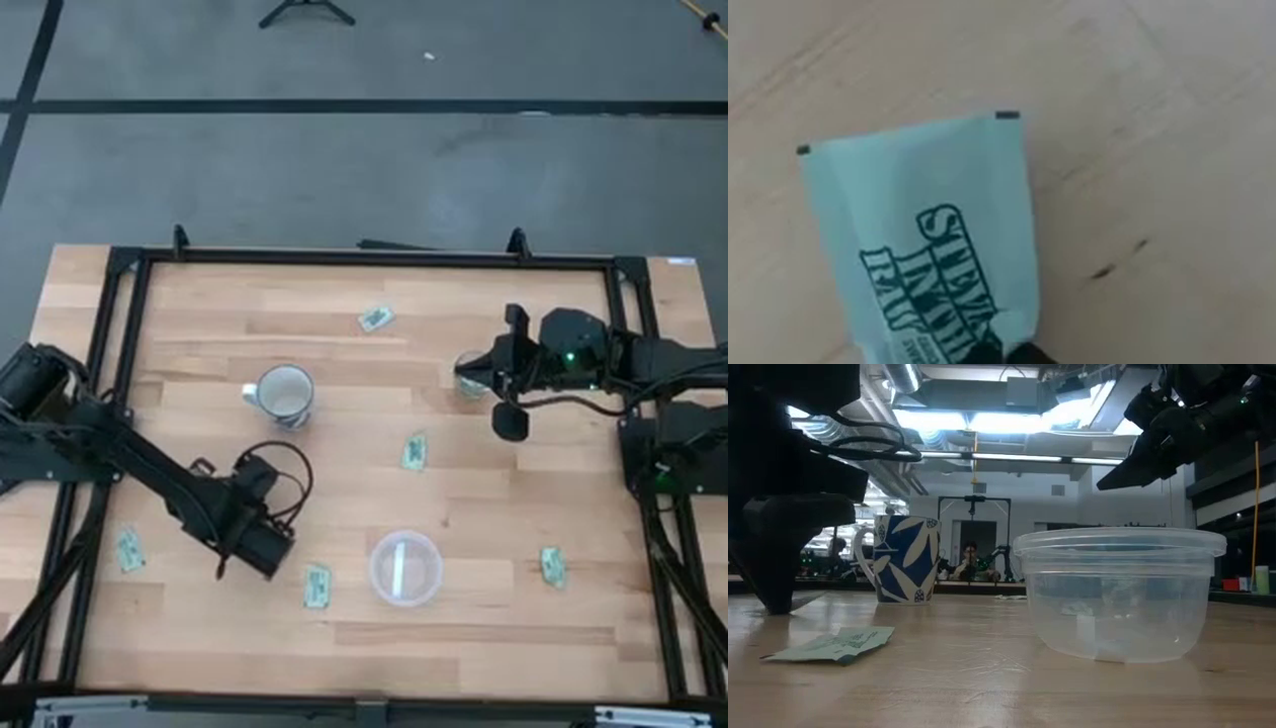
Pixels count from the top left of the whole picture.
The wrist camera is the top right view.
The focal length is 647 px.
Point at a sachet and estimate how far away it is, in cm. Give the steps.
Pixel: (926, 255)
Edges: (841, 293), (1035, 259)
Apparent size = sqrt((1035 - 841)^2 + (293 - 259)^2) = 197 px
Physical size ≈ 3.0 cm
Depth = focal length * physical size / apparent size = 647 * 3.0 / 197 = 9.9 cm
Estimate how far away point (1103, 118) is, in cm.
9.6
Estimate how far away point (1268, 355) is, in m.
0.095
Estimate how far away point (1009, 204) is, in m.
0.095
